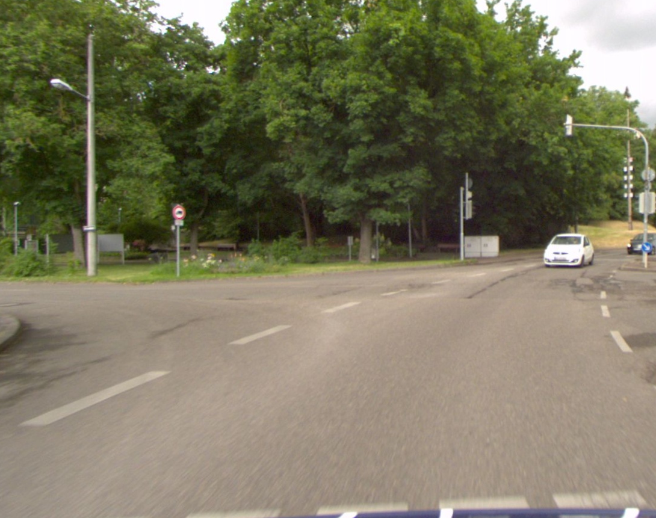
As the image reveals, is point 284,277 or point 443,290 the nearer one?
point 443,290

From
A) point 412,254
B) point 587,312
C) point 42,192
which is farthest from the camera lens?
point 412,254

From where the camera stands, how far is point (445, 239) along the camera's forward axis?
54.0m

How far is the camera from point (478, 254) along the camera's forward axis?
118ft

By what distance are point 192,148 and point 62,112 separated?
7034 millimetres

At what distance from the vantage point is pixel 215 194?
3491cm

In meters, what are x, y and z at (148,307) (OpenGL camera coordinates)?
(-4.09, -1.14, -14.75)

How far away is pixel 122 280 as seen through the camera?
2563 cm

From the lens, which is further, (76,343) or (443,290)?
(443,290)

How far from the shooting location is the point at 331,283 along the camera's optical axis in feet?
64.5

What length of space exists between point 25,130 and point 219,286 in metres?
12.5

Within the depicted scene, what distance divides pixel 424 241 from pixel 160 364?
41.9 meters

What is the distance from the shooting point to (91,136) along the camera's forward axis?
27174 millimetres

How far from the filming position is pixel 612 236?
187ft

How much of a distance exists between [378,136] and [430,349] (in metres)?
20.3

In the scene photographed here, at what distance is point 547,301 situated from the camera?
13.1 metres

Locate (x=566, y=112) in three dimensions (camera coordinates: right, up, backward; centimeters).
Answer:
(1380, 845, -2901)

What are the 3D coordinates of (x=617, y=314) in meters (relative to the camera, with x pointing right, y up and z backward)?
(6.22, -1.20, -10.70)

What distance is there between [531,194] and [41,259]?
2774cm

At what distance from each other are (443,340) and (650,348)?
3.19m

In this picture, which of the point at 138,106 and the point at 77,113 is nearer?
the point at 77,113

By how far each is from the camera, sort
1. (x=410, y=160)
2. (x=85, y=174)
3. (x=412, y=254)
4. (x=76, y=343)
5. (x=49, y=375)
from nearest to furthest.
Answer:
1. (x=49, y=375)
2. (x=76, y=343)
3. (x=410, y=160)
4. (x=85, y=174)
5. (x=412, y=254)

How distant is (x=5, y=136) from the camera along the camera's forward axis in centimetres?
2810
